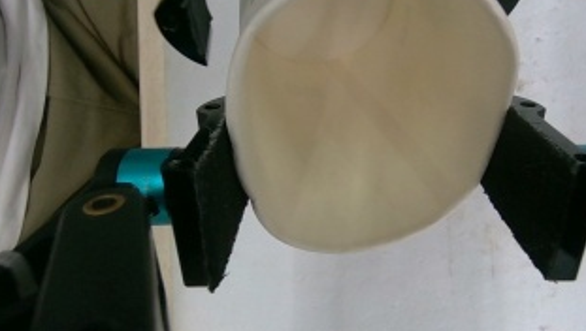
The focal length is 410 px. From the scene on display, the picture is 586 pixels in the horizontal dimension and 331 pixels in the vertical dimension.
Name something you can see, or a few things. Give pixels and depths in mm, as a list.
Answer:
- cup [372,96]: 117 mm

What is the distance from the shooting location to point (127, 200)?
0.222 feet

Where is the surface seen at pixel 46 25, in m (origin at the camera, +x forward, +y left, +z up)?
(0.281, 0.162, 0.093)

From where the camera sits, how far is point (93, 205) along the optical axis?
6.7 centimetres

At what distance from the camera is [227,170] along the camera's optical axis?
0.270 feet

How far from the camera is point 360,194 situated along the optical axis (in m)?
0.101

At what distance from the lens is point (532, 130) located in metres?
0.074

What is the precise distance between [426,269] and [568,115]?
113 millimetres

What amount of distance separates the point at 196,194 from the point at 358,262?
0.511ft

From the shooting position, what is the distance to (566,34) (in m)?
0.205

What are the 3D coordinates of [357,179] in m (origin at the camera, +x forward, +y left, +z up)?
(0.103, -0.016, -0.004)

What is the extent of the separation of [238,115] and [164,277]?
0.159 metres

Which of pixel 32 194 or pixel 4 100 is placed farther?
pixel 32 194

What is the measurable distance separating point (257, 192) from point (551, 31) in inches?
8.02

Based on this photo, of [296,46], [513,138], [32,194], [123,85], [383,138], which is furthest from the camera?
[123,85]

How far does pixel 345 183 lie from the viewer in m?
0.103

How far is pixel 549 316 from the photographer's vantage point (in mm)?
210

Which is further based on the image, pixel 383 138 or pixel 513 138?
pixel 383 138
